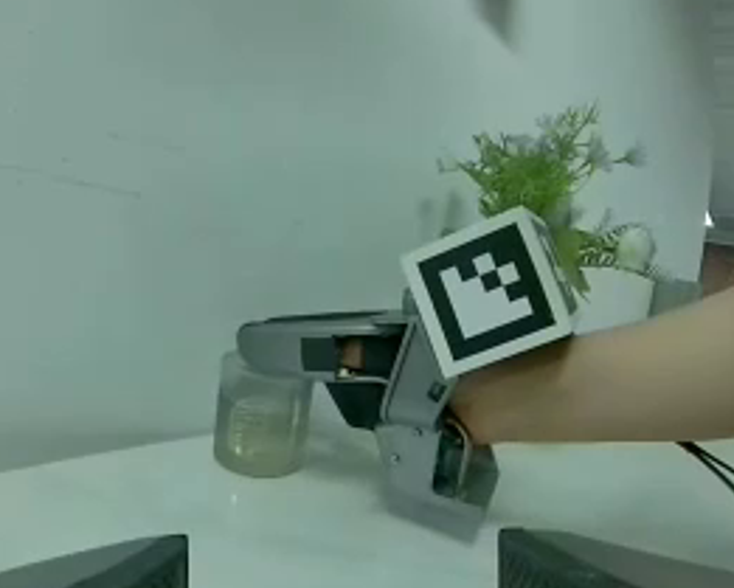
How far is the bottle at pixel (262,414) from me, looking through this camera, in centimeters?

Somewhere near 26.5 centimeters.

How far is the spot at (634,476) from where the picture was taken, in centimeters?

It's 39.6 centimeters away.

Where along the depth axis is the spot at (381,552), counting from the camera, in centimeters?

The spot at (381,552) sits about 22.0 centimeters away.

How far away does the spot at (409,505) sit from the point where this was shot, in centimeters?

About 27.8 centimeters.

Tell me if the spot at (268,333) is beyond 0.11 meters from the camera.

Yes

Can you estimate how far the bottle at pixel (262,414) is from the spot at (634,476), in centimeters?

40.1 centimeters or so.

